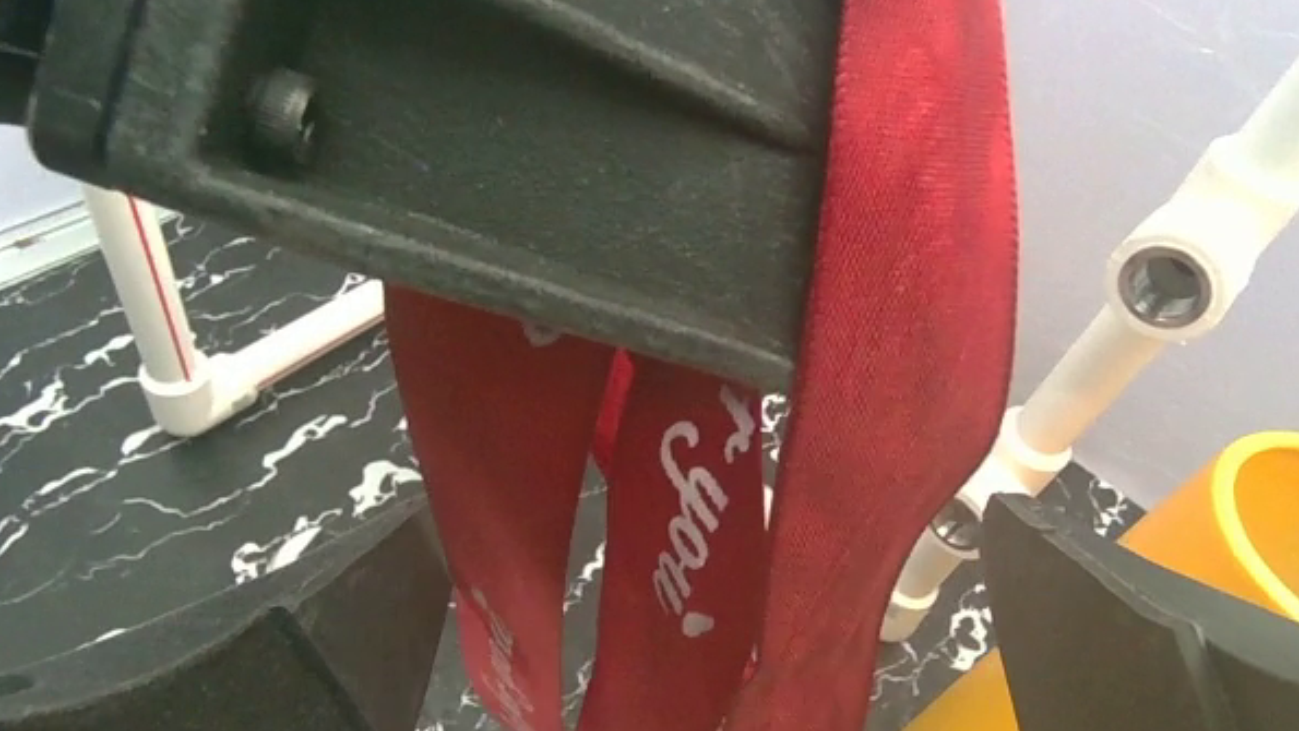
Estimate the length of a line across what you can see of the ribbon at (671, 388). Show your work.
Physical size ≈ 6.4 cm
Edge pixels: (410, 416), (1009, 352)
Apparent size = √((1009 − 410)² + (416 − 352)²) = 602 px
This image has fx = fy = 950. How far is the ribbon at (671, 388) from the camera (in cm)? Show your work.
Depth = focal length × physical size / apparent size = 950 × 6.4 / 602 = 10.1 cm
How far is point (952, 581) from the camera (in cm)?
57.4
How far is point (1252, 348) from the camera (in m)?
0.565
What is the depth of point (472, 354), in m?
0.096
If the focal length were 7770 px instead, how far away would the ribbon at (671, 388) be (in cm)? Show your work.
Depth = focal length × physical size / apparent size = 7770 × 6.4 / 602 = 82.6 cm
